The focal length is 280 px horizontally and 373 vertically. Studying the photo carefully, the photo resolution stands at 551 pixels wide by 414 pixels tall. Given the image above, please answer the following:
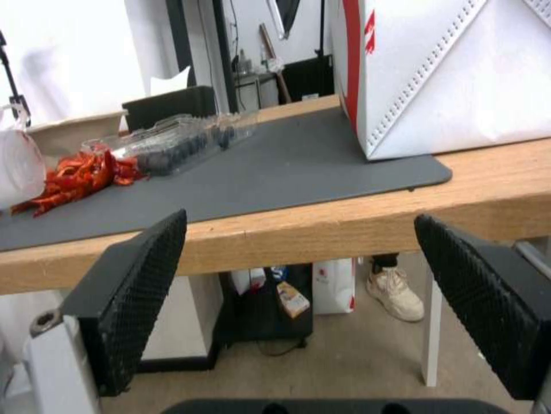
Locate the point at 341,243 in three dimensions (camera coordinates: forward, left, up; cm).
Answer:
(17.6, -4.0, -1.7)

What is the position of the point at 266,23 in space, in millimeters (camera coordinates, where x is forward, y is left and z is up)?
(2521, 106, 1251)

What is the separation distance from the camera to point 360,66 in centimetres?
24.2

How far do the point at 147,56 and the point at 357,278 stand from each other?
3.801 feet

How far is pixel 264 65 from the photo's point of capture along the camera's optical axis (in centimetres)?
240.4

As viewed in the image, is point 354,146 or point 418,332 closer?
point 354,146

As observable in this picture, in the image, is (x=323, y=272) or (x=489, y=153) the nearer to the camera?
(x=489, y=153)

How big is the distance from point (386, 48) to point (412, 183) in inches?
3.38

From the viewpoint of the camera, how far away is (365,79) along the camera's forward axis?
0.231 metres

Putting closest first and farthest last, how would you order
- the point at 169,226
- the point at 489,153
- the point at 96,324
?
the point at 96,324, the point at 169,226, the point at 489,153

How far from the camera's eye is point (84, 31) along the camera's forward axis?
2.684 ft

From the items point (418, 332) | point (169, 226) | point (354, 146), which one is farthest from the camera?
point (418, 332)

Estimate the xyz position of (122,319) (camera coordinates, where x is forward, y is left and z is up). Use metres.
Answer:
(0.076, 0.043, -0.023)

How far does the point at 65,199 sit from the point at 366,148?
0.346 meters

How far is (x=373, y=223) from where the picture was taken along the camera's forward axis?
0.169m

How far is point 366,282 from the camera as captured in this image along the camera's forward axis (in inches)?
53.80

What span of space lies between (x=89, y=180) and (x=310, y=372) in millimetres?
913

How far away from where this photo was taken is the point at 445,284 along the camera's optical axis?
0.101 meters

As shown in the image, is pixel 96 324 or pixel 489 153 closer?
pixel 96 324

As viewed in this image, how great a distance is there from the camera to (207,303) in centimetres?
119.9

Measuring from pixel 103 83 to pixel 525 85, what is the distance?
100.1 centimetres

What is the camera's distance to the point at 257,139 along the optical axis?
441 millimetres

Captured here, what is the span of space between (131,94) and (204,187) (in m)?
0.723
